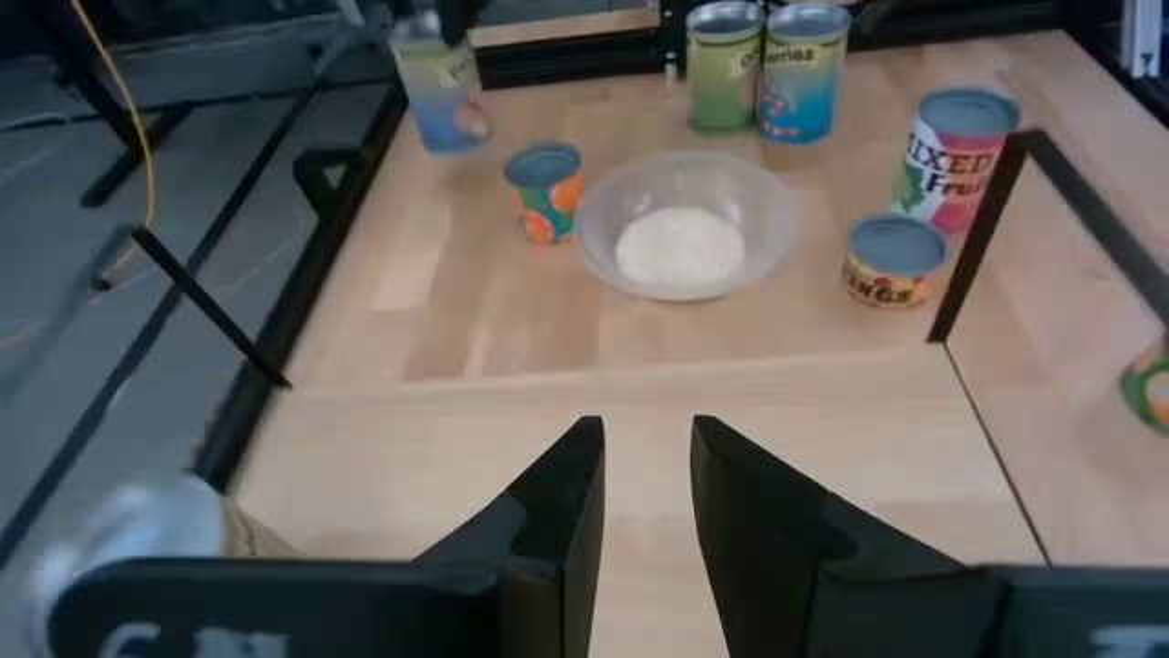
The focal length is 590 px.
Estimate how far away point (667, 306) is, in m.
0.439
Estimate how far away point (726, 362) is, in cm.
34.3
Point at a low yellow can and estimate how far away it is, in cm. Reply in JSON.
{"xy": [899, 249], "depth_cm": 40.1}
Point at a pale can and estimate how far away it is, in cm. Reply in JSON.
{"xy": [165, 518], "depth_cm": 21.7}
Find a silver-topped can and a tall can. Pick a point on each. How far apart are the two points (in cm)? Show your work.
Silver-topped can: at (720, 99), depth ≈ 53.9 cm
Tall can: at (806, 46), depth ≈ 47.7 cm
Gap in the image plane ≈ 5.9 cm
Depth gap = 53.9 - 47.7 = 6.2 cm
Distance = √(gap in the image plane² + depth gap²) = √(5.9² + 6.2²) = 8.6 cm
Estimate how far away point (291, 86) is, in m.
2.934
